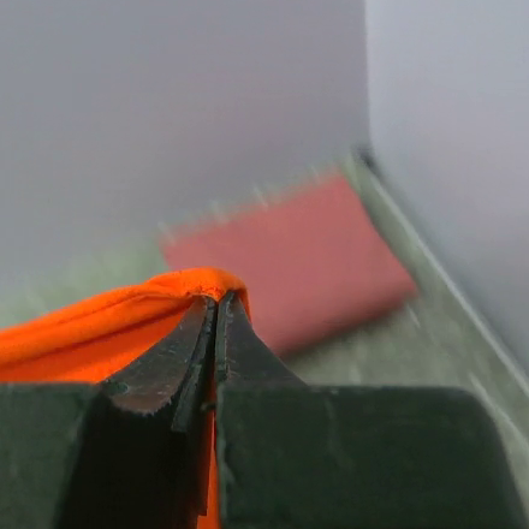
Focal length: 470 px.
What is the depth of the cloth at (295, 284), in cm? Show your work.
Physical size ≈ 18.8 cm
Opposite edges: (262, 207), (319, 340)
Apparent size = √((319 − 262)² + (340 − 207)²) = 145 px
Depth = focal length × physical size / apparent size = 470 × 18.8 / 145 = 60.9 cm
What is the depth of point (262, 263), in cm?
57.9
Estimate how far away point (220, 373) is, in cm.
8.4
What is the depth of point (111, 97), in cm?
60.4
